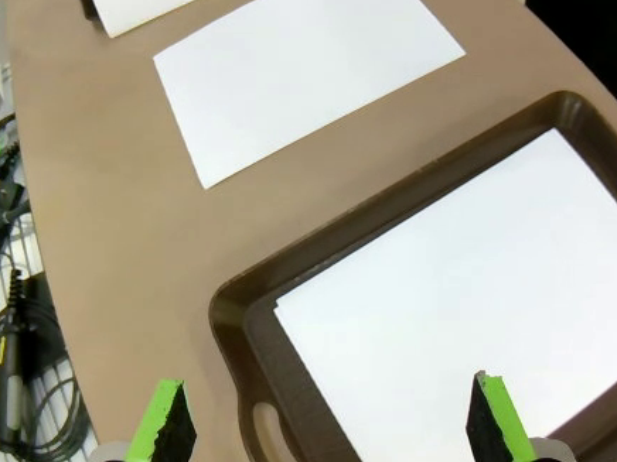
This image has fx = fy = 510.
Along the viewing direction, how far away is the point at column 350, row 301?
Answer: 16.5 in
Could you estimate how far the point at column 13, row 345 is from the camera?
Answer: 24.1 in
Please give distance of the point at column 341, row 291 from the sheet seen at column 480, row 320.
Answer: 4.6 in
